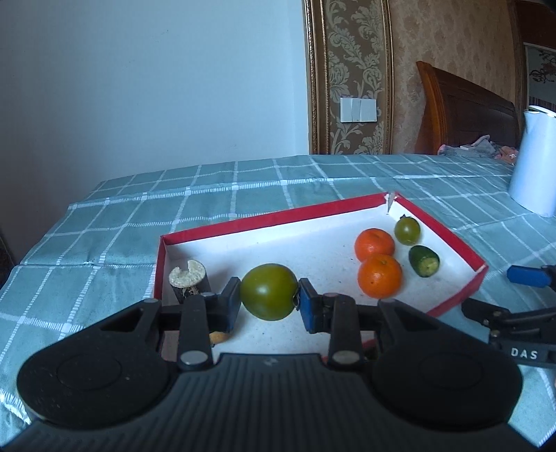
Depth reading at the small green tomato @ (407, 229)? In inches, please.
11.0 in
Depth to the red tray @ (271, 217), please. In inches, please.
12.2 in
From where the camera is, is the spot at (316, 325) the more distant one compared to the spot at (224, 130)?
No
